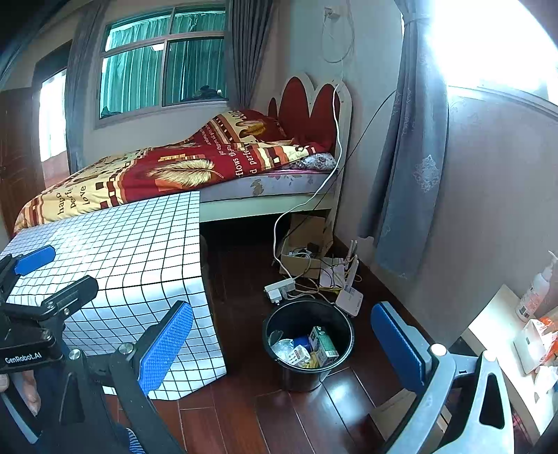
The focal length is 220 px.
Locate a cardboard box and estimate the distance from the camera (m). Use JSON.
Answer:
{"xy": [303, 258], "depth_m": 1.011}

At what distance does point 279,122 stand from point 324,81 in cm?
67.6

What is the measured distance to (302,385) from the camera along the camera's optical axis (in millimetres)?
514

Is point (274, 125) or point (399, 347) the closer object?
point (399, 347)

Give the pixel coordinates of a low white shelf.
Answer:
(502, 325)

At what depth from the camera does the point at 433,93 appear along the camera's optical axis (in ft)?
1.206

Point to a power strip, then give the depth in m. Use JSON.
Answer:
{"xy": [279, 288], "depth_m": 0.912}

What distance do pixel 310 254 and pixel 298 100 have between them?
1116mm

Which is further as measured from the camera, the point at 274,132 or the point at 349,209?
the point at 274,132

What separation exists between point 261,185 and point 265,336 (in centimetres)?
67.0

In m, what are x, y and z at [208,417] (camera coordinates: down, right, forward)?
(0.535, -0.220, 0.459)

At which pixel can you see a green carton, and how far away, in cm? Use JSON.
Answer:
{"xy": [324, 346], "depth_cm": 54.6}

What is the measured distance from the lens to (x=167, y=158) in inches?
39.53

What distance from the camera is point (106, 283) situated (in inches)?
13.20

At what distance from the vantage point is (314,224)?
1.188 meters

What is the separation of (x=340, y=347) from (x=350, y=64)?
1.280m

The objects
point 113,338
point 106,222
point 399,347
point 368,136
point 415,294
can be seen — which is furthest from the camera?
point 368,136

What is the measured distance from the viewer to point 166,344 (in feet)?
0.262

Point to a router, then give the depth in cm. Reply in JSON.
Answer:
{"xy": [349, 297], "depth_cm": 88.5}

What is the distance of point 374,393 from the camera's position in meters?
0.539

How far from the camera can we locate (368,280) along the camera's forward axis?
38.96 inches

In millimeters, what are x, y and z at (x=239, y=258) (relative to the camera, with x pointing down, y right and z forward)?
(93, -231, 1172)
